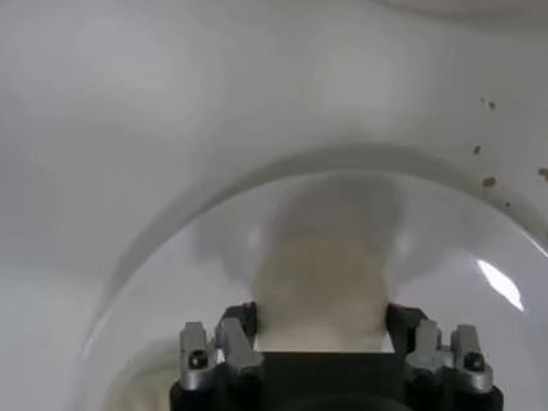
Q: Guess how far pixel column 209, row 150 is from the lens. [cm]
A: The distance from the camera to pixel column 209, row 150 is 25.8 cm.
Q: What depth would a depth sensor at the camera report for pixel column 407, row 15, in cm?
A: Pixel column 407, row 15 lies at roughly 26.4 cm from the camera.
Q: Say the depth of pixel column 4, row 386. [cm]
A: Seen from the camera, pixel column 4, row 386 lies at a depth of 24.8 cm.
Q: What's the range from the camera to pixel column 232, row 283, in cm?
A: The distance from the camera to pixel column 232, row 283 is 24.2 cm.
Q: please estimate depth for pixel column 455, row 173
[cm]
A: The distance between the lens and pixel column 455, row 173 is 25.7 cm.
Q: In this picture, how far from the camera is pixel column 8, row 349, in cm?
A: The depth of pixel column 8, row 349 is 24.9 cm.
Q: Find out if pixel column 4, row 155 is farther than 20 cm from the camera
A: Yep.
